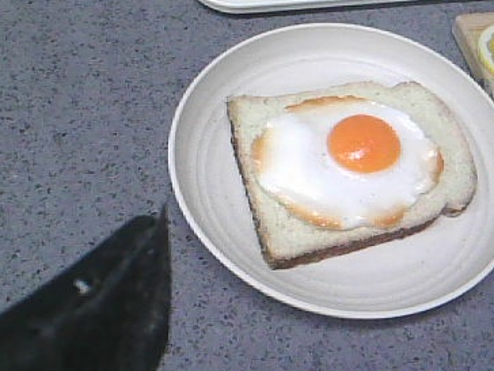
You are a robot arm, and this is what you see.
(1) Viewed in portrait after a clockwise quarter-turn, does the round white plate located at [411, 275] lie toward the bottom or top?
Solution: bottom
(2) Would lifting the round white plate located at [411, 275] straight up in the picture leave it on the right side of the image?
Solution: yes
